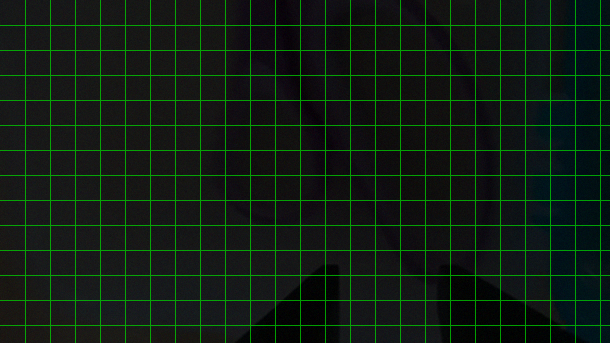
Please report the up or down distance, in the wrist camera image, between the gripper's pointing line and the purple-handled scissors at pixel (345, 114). 31 mm up
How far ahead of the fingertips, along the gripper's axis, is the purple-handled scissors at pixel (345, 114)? 40 mm
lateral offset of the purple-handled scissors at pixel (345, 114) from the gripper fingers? 11 mm left
